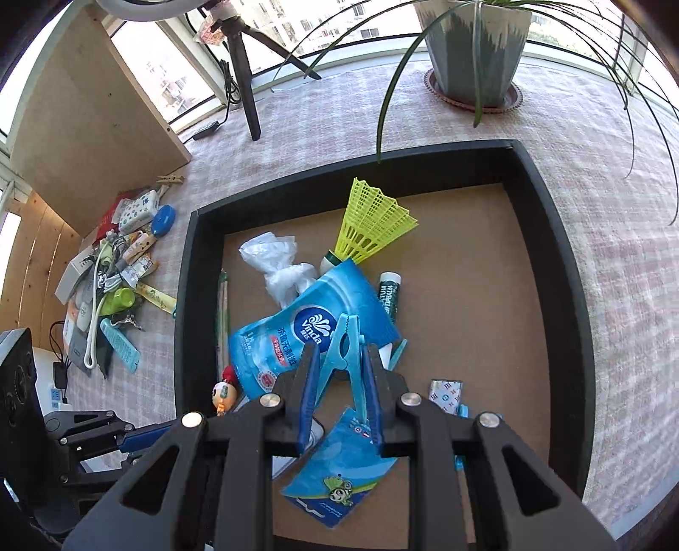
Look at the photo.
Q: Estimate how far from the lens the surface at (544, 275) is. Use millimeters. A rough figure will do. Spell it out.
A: One hundred fifty-four millimetres
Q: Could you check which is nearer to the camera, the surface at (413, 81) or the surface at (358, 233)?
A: The surface at (358, 233)
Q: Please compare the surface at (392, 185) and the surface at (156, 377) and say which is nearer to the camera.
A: The surface at (392, 185)
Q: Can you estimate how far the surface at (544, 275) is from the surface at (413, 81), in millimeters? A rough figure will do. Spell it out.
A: Three hundred five millimetres
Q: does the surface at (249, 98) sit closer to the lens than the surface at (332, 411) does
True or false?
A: False
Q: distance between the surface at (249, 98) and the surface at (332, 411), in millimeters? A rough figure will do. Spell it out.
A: Three hundred seventy-seven millimetres
